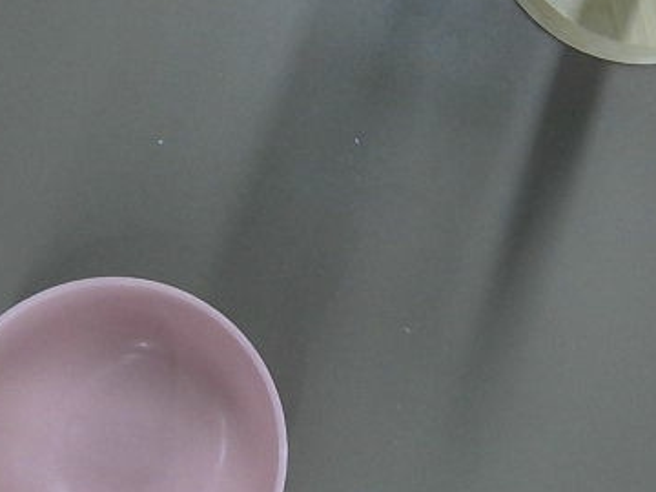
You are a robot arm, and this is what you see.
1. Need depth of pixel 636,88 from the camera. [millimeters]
About 406 mm from the camera.
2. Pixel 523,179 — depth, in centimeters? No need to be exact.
About 40 cm from the camera.
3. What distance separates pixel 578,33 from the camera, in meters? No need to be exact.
Its depth is about 0.40 m.
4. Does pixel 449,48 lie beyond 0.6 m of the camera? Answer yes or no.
no
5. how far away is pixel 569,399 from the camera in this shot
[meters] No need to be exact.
That's 0.39 m.
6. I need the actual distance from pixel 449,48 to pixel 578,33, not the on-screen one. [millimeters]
The distance is about 63 mm.
